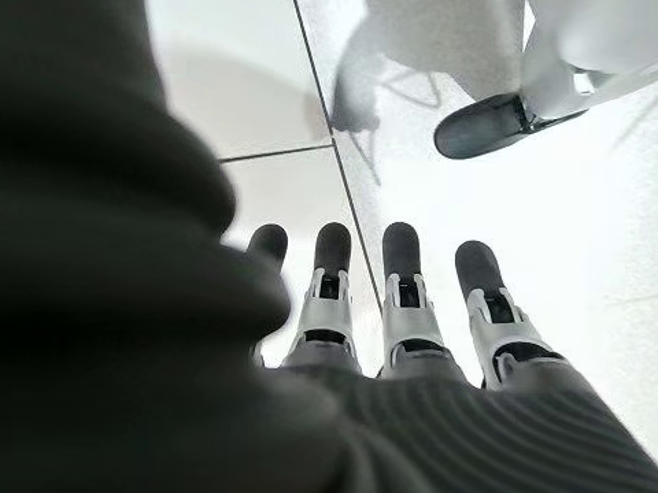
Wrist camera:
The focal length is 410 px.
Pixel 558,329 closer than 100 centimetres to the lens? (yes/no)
yes
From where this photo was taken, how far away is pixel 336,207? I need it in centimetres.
46.5 centimetres
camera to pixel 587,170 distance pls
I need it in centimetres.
51.2 centimetres
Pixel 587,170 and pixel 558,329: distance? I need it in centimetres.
21.7 centimetres
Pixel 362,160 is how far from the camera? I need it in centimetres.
57.3 centimetres
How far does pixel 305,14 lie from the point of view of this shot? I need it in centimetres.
55.0 centimetres
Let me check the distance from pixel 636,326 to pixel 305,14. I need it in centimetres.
61.1 centimetres
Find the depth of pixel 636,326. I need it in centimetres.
53.4 centimetres
